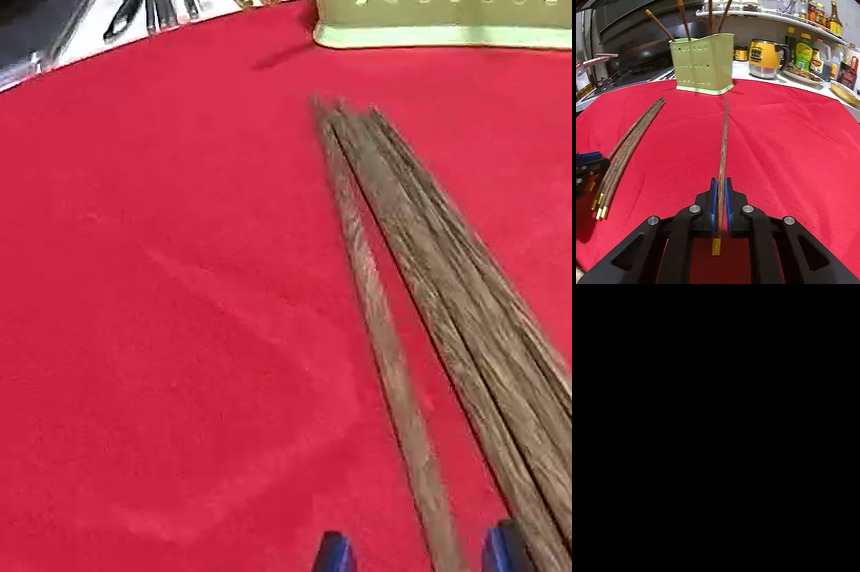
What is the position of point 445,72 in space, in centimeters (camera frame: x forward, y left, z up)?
(26.3, -6.4, 9.4)

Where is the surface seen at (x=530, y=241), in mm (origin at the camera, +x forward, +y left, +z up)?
(181, -71, 14)

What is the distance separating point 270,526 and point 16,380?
0.098 metres

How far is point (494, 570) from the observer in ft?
0.299

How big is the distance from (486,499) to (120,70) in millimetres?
298

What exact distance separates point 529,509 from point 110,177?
0.203 meters

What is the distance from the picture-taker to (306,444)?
14.9 cm

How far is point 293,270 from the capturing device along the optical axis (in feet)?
0.628

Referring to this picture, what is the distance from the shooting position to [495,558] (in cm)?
9.3

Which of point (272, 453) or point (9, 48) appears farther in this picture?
point (9, 48)

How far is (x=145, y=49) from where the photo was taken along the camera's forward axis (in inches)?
13.70

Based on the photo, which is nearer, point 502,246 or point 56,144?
point 502,246

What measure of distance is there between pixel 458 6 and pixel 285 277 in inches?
6.58

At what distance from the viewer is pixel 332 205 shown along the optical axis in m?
0.210

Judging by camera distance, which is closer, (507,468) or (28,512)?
(507,468)

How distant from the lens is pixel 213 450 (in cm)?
15.3

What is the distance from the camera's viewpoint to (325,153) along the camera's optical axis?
0.230 metres

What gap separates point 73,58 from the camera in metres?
0.393

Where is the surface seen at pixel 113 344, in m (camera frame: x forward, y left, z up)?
(0.186, 0.051, -0.016)

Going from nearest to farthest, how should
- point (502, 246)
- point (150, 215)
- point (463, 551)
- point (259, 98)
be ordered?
point (463, 551)
point (502, 246)
point (150, 215)
point (259, 98)

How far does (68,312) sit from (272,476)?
0.096m

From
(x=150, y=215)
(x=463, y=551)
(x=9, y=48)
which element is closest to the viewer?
(x=463, y=551)

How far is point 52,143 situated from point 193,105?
0.071 meters
